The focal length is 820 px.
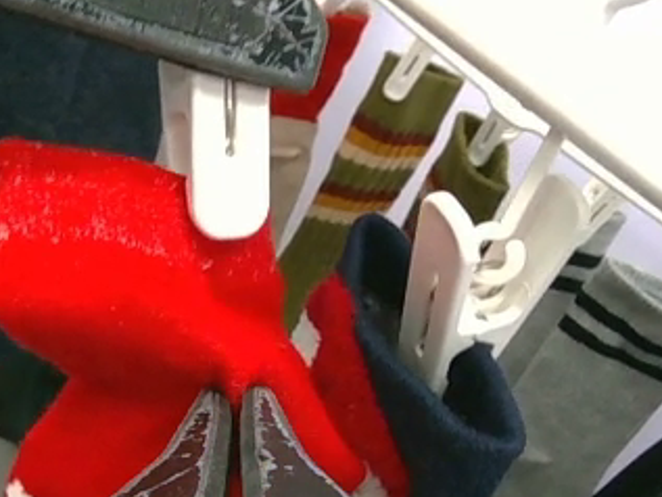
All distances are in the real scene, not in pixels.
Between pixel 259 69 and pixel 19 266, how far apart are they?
0.162 ft

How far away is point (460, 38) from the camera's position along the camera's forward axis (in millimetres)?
140

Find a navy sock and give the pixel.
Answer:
(447,395)

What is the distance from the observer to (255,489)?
0.096 meters

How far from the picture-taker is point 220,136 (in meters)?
0.137

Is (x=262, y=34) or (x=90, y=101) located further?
(x=90, y=101)

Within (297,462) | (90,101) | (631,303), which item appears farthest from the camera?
(631,303)

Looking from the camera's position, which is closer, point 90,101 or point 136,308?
point 136,308

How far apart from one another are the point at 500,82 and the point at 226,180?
4.8cm

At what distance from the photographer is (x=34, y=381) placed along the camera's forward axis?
0.642 meters

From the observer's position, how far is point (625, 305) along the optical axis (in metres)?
0.486

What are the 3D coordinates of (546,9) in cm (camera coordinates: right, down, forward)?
(3.5, -3.9, 13.8)

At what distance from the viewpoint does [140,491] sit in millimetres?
93

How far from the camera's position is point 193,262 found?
5.52 inches

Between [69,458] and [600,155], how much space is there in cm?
10.8

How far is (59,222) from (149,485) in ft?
0.169

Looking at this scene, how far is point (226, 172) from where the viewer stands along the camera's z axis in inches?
5.44

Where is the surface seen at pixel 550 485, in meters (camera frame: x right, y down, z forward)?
(0.136, 0.148, 0.514)
